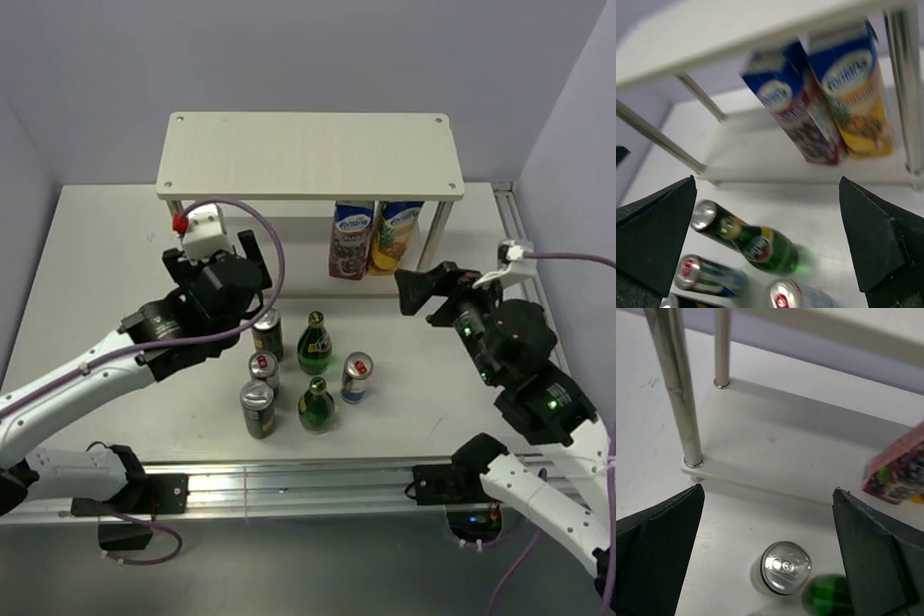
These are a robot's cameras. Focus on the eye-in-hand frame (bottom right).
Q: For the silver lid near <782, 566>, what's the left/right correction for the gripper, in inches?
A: My estimate is 0.4 in right.
